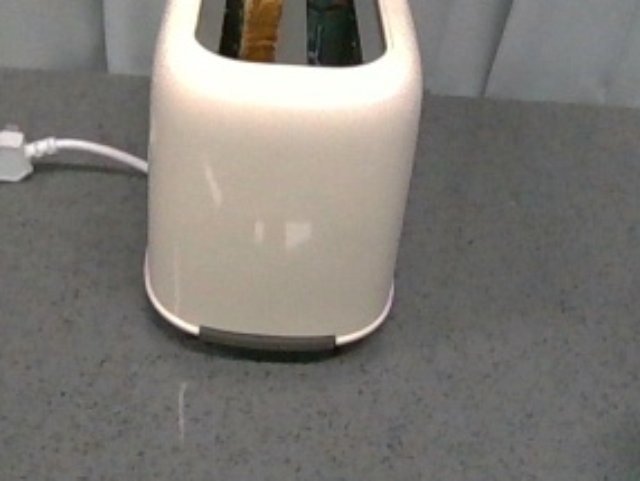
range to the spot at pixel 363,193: 40.9cm
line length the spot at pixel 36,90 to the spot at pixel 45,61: 4.1cm
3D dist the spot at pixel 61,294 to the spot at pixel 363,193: 18.9cm
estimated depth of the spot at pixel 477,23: 68.0cm
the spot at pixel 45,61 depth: 69.4cm
